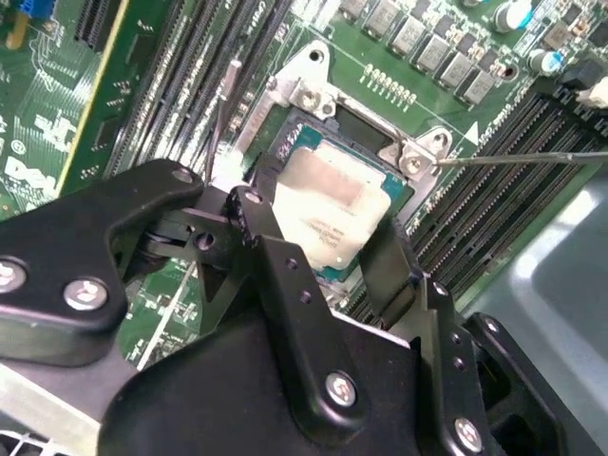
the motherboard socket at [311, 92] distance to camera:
0.13m
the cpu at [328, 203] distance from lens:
0.15m
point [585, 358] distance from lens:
0.12m
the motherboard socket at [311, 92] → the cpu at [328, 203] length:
0.04m
